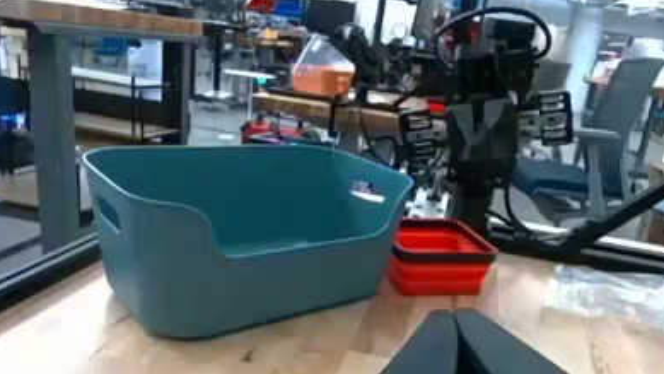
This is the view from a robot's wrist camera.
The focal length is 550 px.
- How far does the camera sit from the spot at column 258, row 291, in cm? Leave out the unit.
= 46.3
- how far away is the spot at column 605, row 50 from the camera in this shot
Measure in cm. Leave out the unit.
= 460.4
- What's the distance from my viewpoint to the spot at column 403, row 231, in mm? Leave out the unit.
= 667
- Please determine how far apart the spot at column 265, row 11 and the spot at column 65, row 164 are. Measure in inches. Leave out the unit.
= 145.3
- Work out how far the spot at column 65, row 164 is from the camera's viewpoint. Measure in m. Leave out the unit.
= 1.502
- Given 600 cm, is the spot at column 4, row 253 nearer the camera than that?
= Yes
